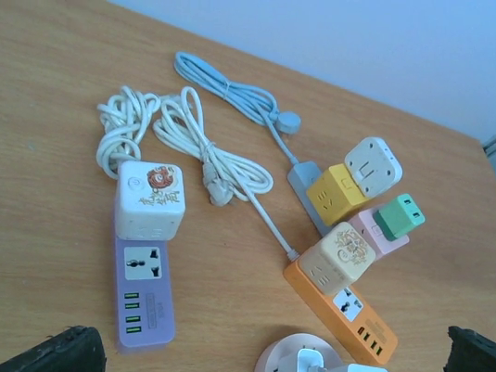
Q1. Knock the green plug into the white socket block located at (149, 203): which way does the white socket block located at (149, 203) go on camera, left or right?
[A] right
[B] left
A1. [B] left

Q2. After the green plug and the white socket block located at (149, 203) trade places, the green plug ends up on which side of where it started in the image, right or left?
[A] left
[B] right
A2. [A] left

